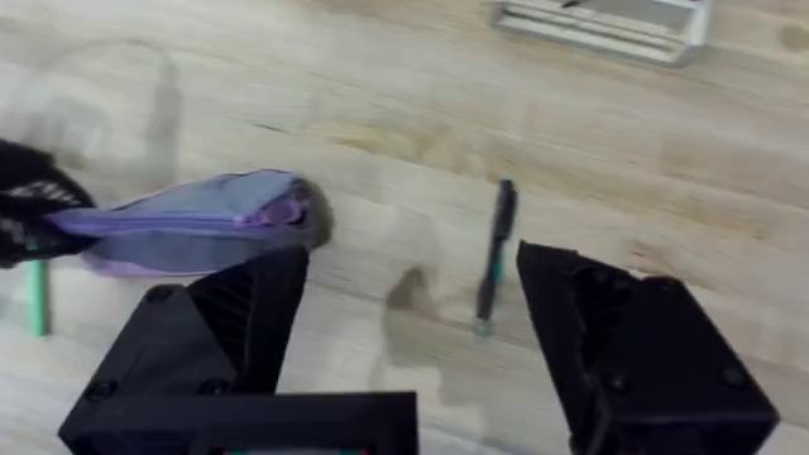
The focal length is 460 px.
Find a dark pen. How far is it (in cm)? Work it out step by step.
Pixel: (497, 253)
Opposite edges: (480, 335), (511, 180)
Apparent span = sqrt((511 - 480)^2 + (335 - 180)^2) = 158 px
Actual span ≈ 14.3 cm
Depth = focal length * actual span / apparent span = 460 * 14.3 / 158 = 41.6 cm
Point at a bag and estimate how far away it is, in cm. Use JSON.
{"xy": [190, 226], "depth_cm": 34.9}
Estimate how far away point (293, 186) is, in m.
0.379
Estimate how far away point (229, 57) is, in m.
0.472
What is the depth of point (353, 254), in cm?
43.0
